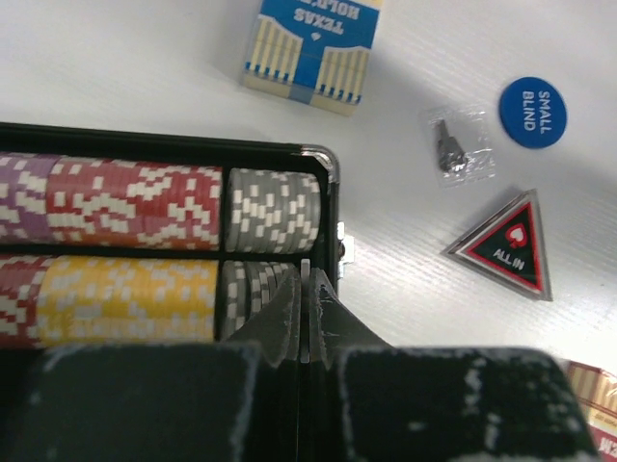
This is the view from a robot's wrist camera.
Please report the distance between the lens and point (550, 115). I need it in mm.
248 mm.
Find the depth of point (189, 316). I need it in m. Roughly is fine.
0.15 m.
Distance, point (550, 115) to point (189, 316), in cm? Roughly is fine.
26 cm.
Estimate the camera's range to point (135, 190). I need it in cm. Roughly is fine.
15 cm.
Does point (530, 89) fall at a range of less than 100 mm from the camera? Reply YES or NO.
NO.
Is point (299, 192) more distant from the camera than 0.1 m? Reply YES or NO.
YES.
